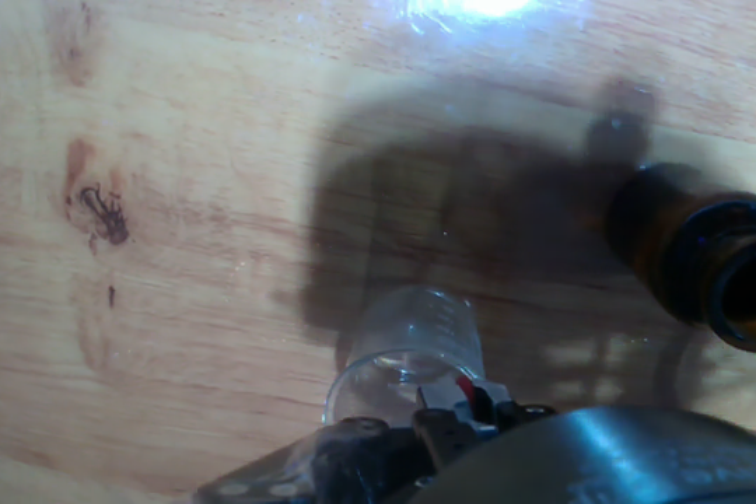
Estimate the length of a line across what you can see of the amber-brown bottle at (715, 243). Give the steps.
Physical size ≈ 5.2 cm
Opposite edges: (679, 319), (741, 192)
Apparent size = √((741 − 679)² + (319 − 192)²) = 141 px
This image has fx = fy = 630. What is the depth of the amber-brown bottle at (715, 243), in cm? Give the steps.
Depth = focal length × physical size ÷ apparent size = 630 × 5.2 ÷ 141 = 23.2 cm
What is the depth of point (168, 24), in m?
0.305
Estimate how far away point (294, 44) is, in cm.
30.2
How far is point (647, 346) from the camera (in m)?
0.329
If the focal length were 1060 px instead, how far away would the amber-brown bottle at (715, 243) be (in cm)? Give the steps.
Depth = focal length × physical size ÷ apparent size = 1060 × 5.2 ÷ 141 = 39.1 cm
